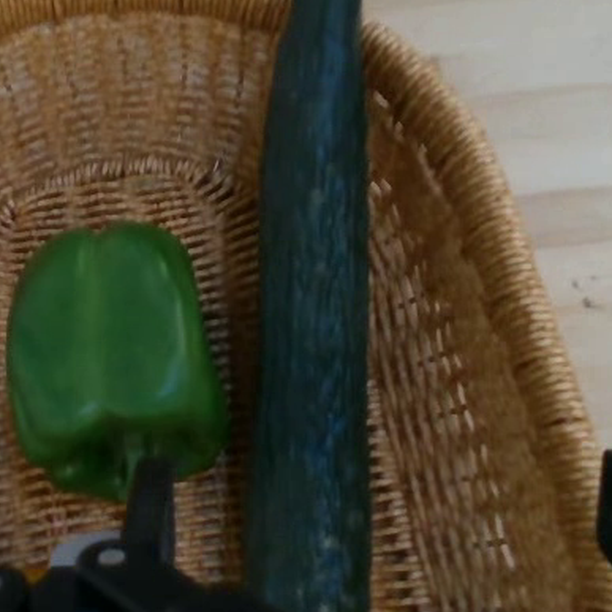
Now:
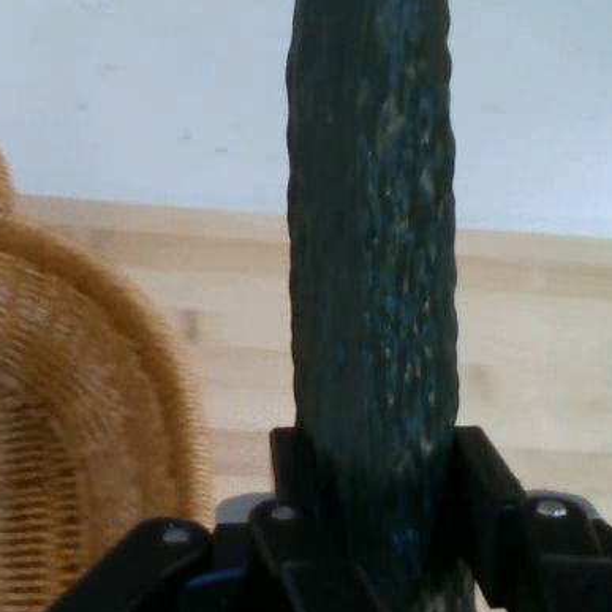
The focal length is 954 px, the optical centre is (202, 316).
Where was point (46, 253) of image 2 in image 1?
[251, 4]
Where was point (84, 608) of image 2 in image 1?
on the gripper
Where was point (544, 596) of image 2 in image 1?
on the gripper
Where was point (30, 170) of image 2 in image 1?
out of view
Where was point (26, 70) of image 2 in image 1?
out of view
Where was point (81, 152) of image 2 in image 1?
out of view
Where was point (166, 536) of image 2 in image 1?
on the gripper
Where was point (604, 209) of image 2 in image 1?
out of view
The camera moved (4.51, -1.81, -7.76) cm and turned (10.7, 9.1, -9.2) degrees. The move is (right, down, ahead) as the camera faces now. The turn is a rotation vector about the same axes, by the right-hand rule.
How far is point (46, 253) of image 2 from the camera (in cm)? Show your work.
In image 1: (251, 4)
Lens distortion: small
With the camera's turn undone = (251, 4) rotated by (-10.7, -9.1, 9.2) degrees = (134, 191)
Parallax in x = 134 − 46 = 88 px
Pixels from centre = 134 − 202 = -68 px
Depth = (focal length × move right − pixels from centre × move ahead) ÷ parallax = (954 × 4.51 − (-68) × (-7.76)) ÷ 88 = (4302.54 − 527.68) ÷ 88 = 3774.86 ÷ 88 = 42.9 cm
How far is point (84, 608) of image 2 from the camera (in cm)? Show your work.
In image 1: it moves with the camera, so can't triangulate
Depth ≈ 11.5 cm
